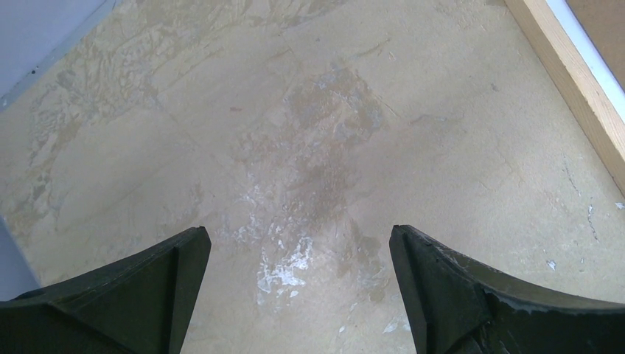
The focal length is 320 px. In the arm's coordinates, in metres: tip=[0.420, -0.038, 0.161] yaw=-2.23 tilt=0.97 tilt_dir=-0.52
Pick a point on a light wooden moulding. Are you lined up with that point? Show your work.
Light wooden moulding: pixel (600, 121)
Going straight down, the gripper lands at: (339, 227)
Gap right in the picture ~ 0.208 m
Gap up in the picture ~ 0.084 m
Picture right, in the arm's axes = (cos(yaw), sin(yaw)) = (cos(-2.23), sin(-2.23)) = (-0.612, -0.790)
Picture up, in the arm's axes = (-sin(yaw), cos(yaw)) = (0.790, -0.612)
Move = gap right * picture right + gap up * picture up = 0.208 * (-0.612, -0.790) + 0.084 * (0.790, -0.612) = (-0.061, -0.216) m
New position = tip + move = (0.420, -0.038) + (-0.061, -0.216) = (0.359, -0.254) m
Length of the move = sqrt((-0.061)**2 + (-0.216)**2) = 0.224 m
Lined up (within 0.02 m)? 0.224 >= 0.02, so no
